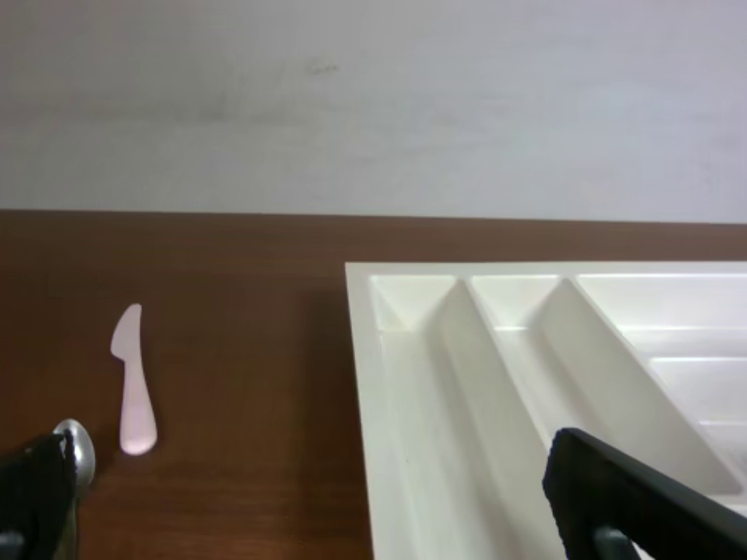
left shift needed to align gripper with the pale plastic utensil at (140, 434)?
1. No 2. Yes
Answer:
2
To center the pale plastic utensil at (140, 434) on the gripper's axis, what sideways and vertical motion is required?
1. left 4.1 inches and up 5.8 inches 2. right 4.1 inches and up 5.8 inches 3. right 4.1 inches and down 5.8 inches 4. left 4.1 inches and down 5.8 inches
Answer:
4
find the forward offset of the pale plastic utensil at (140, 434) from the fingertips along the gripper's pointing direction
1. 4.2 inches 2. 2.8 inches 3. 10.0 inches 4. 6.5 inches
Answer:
4
